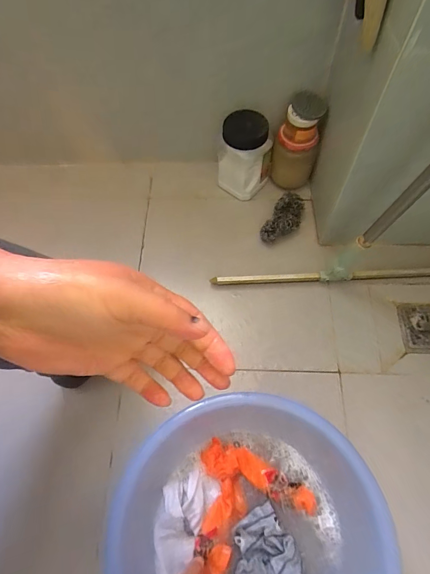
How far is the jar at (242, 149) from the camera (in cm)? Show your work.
Endpoints: (251, 109), (238, 199)
True size ≈ 20.3 cm
Apparent size = sqrt((251 - 238)^2 + (199 - 109)^2) = 91 px
Focal length ≈ 340 px
Depth = focal length * true size / apparent size = 340 * 20.3 / 91 = 75.8 cm
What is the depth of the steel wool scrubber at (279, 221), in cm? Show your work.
Endpoints: (297, 194), (267, 244)
True size ≈ 12.8 cm
Apparent size = sqrt((297 - 267)^2 + (244 - 194)^2) = 58 px
Depth = focal length * true size / apparent size = 340 * 12.8 / 58 = 75.0 cm
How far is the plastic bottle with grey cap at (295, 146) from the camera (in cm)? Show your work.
Endpoints: (313, 92), (284, 190)
True size ≈ 21.7 cm
Apparent size = sqrt((313 - 284)^2 + (190 - 92)^2) = 102 px
Depth = focal length * true size / apparent size = 340 * 21.7 / 102 = 72.3 cm
